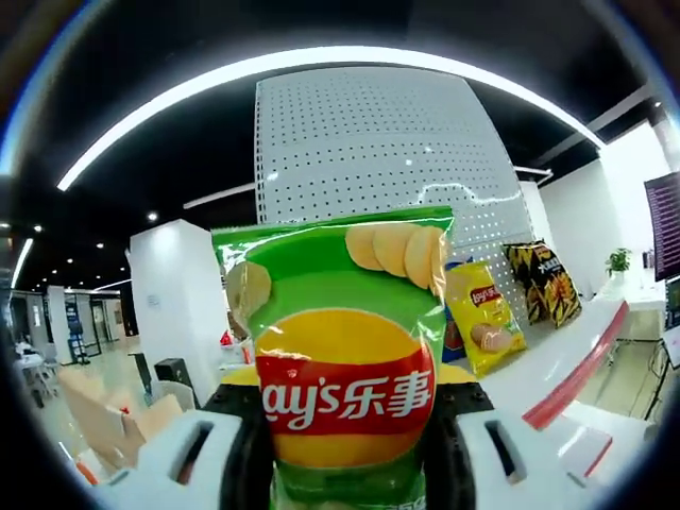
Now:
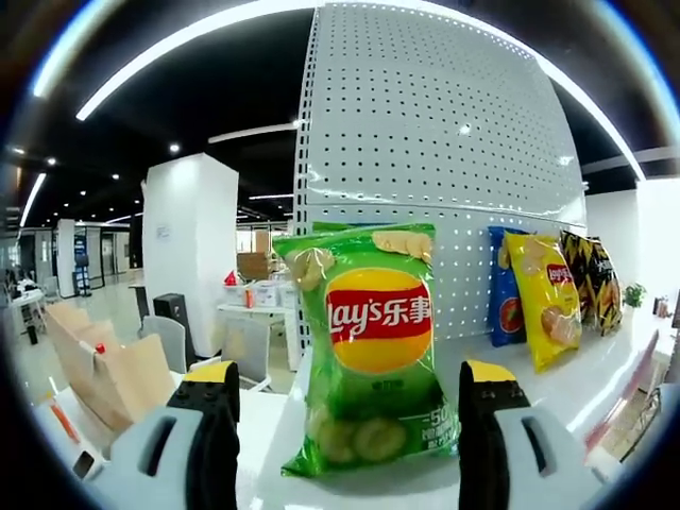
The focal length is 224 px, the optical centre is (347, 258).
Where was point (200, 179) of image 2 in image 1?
[180, 244]
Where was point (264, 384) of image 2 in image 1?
hidden
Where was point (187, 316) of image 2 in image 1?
[190, 378]
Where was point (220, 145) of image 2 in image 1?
[194, 209]
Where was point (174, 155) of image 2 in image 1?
[153, 223]
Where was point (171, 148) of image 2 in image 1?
[149, 217]
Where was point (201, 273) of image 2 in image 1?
[196, 336]
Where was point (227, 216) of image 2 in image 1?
[212, 278]
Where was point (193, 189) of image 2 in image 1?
[176, 256]
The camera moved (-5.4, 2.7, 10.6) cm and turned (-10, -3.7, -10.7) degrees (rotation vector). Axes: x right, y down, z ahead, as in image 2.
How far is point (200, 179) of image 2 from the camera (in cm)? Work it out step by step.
In image 1: (180, 244)
Lens distortion: too large to triangulate
Depth ≈ 207.5 cm
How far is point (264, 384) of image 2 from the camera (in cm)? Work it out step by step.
In image 1: hidden, so can't triangulate
Depth ≈ 119.0 cm
